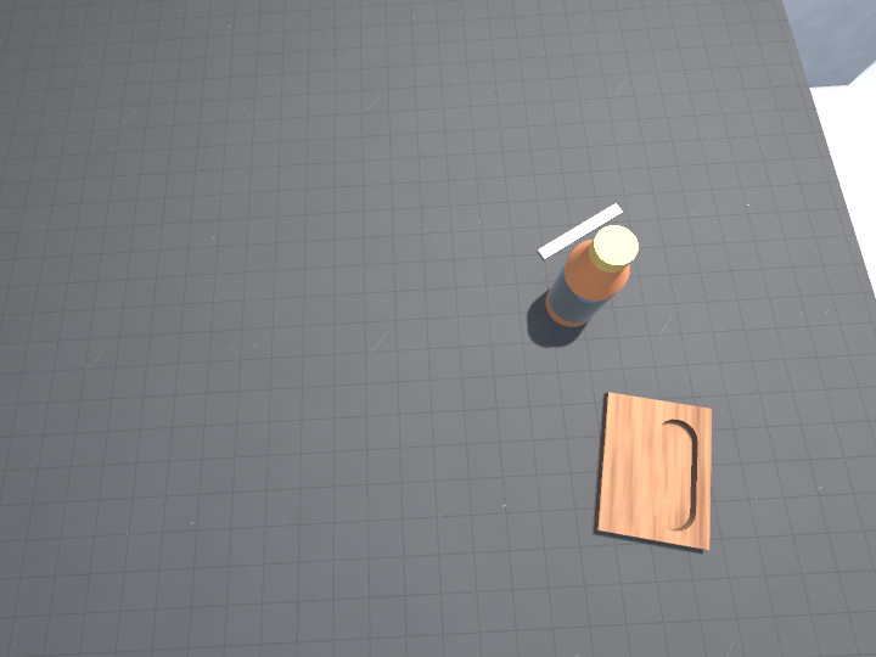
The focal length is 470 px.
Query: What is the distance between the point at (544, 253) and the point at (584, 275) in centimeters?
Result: 11.4
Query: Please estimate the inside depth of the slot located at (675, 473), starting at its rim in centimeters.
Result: 1.0
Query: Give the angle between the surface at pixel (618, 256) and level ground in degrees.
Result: 0
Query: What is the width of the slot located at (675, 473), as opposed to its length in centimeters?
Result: 3.4
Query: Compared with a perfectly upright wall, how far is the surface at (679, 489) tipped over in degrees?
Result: 90
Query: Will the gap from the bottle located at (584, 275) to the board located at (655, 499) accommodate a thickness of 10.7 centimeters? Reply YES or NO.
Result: NO
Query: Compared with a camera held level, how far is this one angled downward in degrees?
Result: 75
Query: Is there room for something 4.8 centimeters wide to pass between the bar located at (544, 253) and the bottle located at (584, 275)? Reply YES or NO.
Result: NO
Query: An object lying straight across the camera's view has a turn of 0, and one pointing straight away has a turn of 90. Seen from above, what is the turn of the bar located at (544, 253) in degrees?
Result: 32
